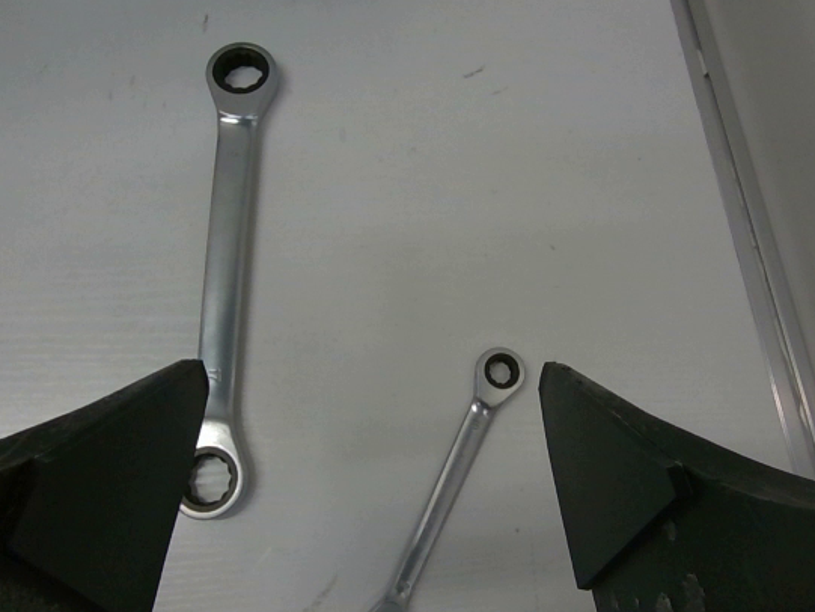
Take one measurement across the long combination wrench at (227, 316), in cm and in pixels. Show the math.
Real size ~ 22.9 cm
Edges: (216, 516), (244, 45)
Apparent size = sqrt((244 - 216)**2 + (516 - 45)**2) = 472 px
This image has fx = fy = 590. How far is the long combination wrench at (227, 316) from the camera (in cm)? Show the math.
Depth = focal length * real size / apparent size = 590 * 22.9 / 472 = 28.6 cm
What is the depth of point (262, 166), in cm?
29.5
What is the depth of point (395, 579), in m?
0.244
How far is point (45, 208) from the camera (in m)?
0.282
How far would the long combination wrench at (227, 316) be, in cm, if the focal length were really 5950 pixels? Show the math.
Depth = focal length * real size / apparent size = 5950 * 22.9 / 472 = 288.7 cm
